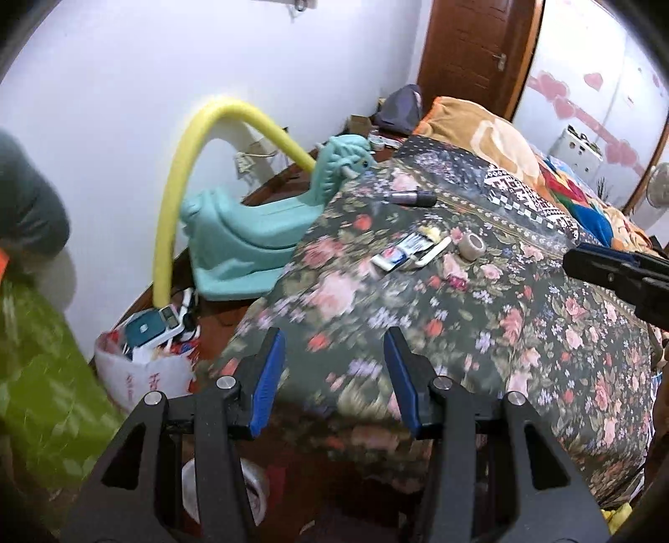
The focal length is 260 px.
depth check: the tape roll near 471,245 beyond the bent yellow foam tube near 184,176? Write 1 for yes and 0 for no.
0

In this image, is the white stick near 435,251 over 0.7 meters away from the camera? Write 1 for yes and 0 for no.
0

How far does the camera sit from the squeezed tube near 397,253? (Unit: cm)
28.7 centimeters

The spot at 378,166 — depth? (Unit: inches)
15.8 inches

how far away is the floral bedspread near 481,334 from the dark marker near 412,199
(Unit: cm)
23.2 centimeters

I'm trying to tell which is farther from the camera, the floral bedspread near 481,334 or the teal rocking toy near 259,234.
the teal rocking toy

